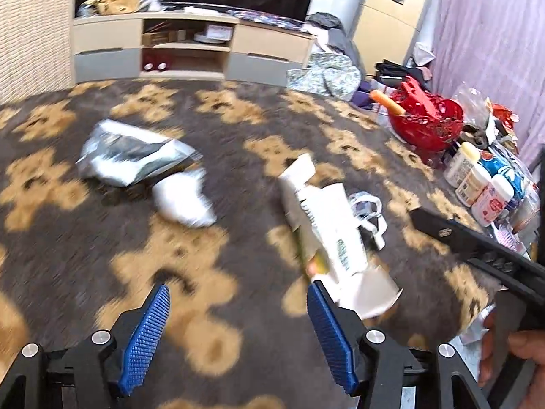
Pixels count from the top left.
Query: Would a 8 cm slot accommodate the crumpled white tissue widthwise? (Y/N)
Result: Y
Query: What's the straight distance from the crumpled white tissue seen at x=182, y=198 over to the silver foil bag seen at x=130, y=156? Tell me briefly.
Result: That's roughly 6.5 cm.
